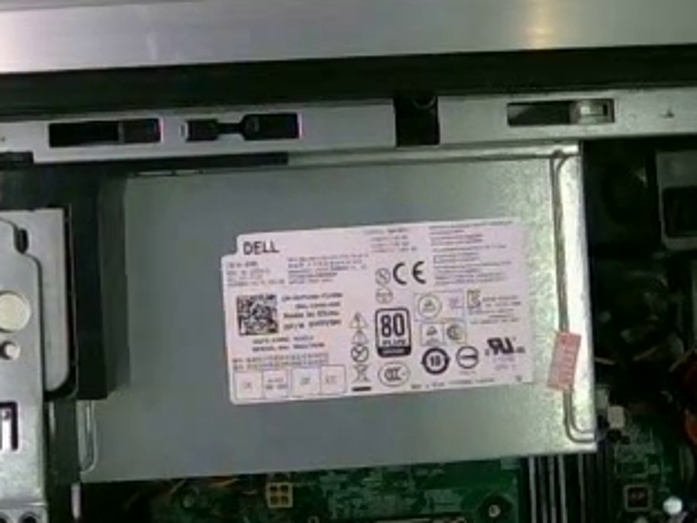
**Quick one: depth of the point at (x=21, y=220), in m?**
roughly 0.202 metres

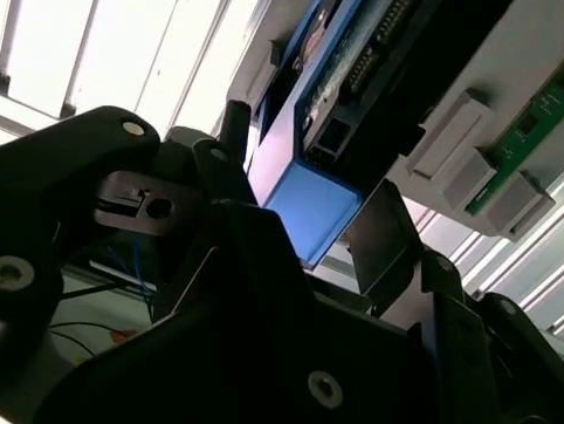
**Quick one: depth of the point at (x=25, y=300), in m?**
roughly 0.061 metres

